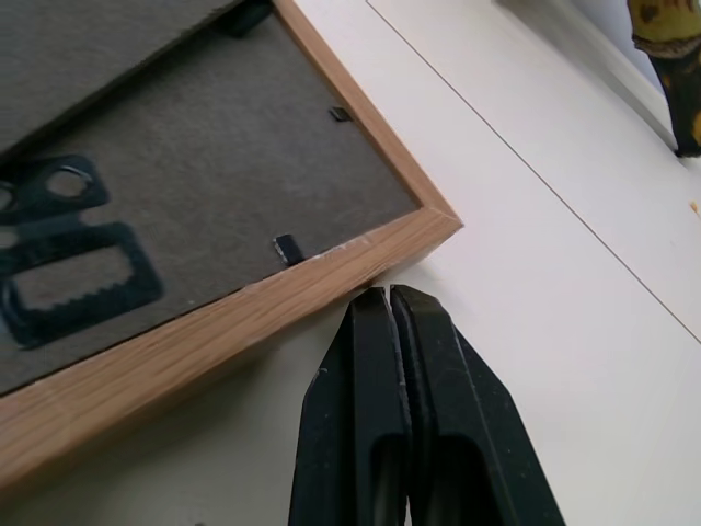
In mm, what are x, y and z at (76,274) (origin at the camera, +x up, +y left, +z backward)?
(-2, 47, -74)

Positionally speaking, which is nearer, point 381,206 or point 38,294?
point 38,294

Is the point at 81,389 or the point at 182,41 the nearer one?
the point at 81,389

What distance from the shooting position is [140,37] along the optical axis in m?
0.097

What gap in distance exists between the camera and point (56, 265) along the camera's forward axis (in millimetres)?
73

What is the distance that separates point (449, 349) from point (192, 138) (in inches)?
2.86

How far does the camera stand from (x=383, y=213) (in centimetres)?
10.9

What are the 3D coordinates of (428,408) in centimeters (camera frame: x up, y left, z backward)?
(-2.1, -1.2, -6.1)

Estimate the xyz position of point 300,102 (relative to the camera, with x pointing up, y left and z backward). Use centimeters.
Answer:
(4.5, 1.2, -11.9)

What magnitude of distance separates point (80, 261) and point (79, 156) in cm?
2.4

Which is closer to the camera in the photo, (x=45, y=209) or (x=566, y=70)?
(x=45, y=209)

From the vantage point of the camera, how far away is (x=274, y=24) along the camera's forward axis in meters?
0.129

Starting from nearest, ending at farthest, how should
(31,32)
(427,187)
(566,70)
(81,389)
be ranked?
(81,389) < (31,32) < (427,187) < (566,70)

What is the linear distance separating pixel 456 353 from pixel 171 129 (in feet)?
0.255

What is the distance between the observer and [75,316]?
0.069 m

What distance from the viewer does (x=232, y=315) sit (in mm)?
76

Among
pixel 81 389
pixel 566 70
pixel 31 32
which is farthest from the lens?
pixel 566 70

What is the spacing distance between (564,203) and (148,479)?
21.4 cm

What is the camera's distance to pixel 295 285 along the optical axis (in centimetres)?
8.5

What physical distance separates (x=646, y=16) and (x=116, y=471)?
1.515 ft

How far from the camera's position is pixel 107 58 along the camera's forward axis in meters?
0.092

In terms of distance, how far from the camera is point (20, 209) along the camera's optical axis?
7.6 cm

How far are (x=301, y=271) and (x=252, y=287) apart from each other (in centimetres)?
1.1
